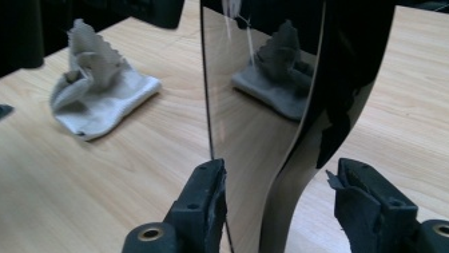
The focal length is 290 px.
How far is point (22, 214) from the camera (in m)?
0.255
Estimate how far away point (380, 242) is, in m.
0.075
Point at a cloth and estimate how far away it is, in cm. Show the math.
Pixel: (100, 90)
Opposite edges: (62, 123), (118, 53)
Apparent size = √((118 − 62)² + (123 − 53)²) = 90 px
Actual size ≈ 10.3 cm
Depth = focal length × actual size / apparent size = 290 × 10.3 / 90 = 33.2 cm
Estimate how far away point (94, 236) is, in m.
0.235
